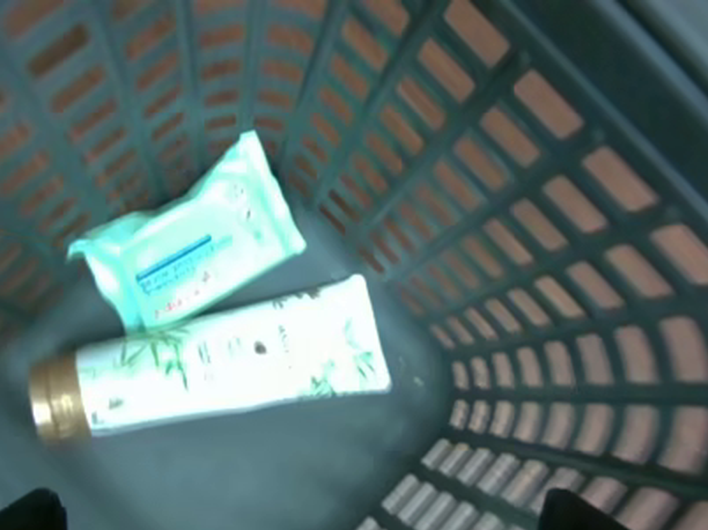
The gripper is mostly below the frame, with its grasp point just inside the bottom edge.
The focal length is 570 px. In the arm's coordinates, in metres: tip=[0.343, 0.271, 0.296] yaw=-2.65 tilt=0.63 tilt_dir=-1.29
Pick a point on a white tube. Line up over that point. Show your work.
White tube: pixel (210, 358)
Where the gripper would land: (223, 438)
Error right in the image ~ -0.010 m
Error up in the image ~ 0.049 m
Image right, in the arm's axes = (cos(yaw), sin(yaw)) = (cos(-2.65), sin(-2.65)) = (-0.882, -0.472)
Image up, in the arm's axes = (-sin(yaw), cos(yaw)) = (0.472, -0.882)
Move = error right * image right + error up * image up = -0.010 * (-0.882, -0.472) + 0.049 * (0.472, -0.882) = (0.032, -0.038) m
Goal = tip + move = (0.343, 0.271) + (0.032, -0.038) = (0.375, 0.233) m
Length of the move = sqrt(0.032**2 + (-0.038)**2) = 0.050 m
Lined up to begin with (within 0.02 m)? 0.050 >= 0.02, so no
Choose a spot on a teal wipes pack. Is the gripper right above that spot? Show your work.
Teal wipes pack: pixel (187, 256)
Where the gripper would land: (223, 438)
Error right in the image ~ -0.026 m
Error up in the image ~ 0.110 m
Image right, in the arm's axes = (cos(yaw), sin(yaw)) = (cos(-2.65), sin(-2.65)) = (-0.882, -0.472)
Image up, in the arm's axes = (-sin(yaw), cos(yaw)) = (0.472, -0.882)
Move = error right * image right + error up * image up = -0.026 * (-0.882, -0.472) + 0.110 * (0.472, -0.882) = (0.075, -0.085) m
Goal = tip + move = (0.343, 0.271) + (0.075, -0.085) = (0.418, 0.186) m
Length of the move = sqrt(0.075**2 + (-0.085)**2) = 0.113 m
Lined up (within 0.02 m)? 0.113 >= 0.02, so no
